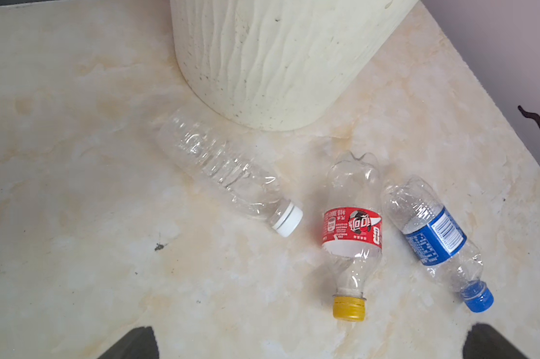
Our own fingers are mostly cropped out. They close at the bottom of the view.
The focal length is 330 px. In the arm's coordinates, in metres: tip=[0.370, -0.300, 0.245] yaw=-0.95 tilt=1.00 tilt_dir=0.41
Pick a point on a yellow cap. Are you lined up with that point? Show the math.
Yellow cap: at (347, 306)
Where the gripper would land if lowered straight down: (221, 350)
Gap right in the picture ≈ 0.106 m
Gap up in the picture ≈ 0.033 m
Picture right, in the arm's axes = (cos(yaw), sin(yaw)) = (cos(-0.95), sin(-0.95)) = (0.582, -0.813)
Picture up, in the arm's axes = (-sin(yaw), cos(yaw)) = (0.813, 0.582)
Move = gap right × picture right + gap up × picture up = 0.106 × (0.582, -0.813) + 0.033 × (0.813, 0.582) = (0.089, -0.067) m
Target = tip + move = (0.370, -0.300) + (0.089, -0.067) = (0.459, -0.367) m
Distance to move = √(0.089² + (-0.067)²) = 0.111 m
Lined up (within 0.02 m)? 0.111 ≥ 0.02, so no
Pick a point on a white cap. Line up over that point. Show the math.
White cap: at (285, 225)
Where the gripper would land if lowered straight down: (221, 350)
Gap right in the picture ≈ 0.047 m
Gap up in the picture ≈ 0.102 m
Picture right, in the arm's axes = (cos(yaw), sin(yaw)) = (cos(-0.95), sin(-0.95)) = (0.582, -0.813)
Picture up, in the arm's axes = (-sin(yaw), cos(yaw)) = (0.813, 0.582)
Move = gap right × picture right + gap up × picture up = 0.047 × (0.582, -0.813) + 0.102 × (0.813, 0.582) = (0.110, 0.021) m
Target = tip + move = (0.370, -0.300) + (0.110, 0.021) = (0.480, -0.279) m
Distance to move = √(0.110² + 0.021²) = 0.112 m
Lined up already (within 0.02 m)? 0.112 ≥ 0.02, so no
